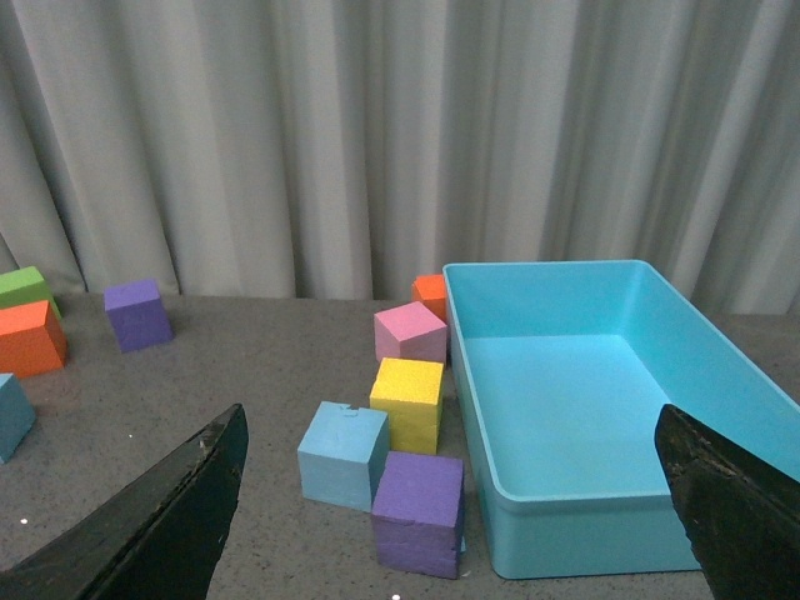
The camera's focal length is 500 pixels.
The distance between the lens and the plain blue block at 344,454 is 0.39 m.
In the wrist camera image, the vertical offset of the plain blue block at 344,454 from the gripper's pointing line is 0.22 m down.
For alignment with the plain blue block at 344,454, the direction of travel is left.
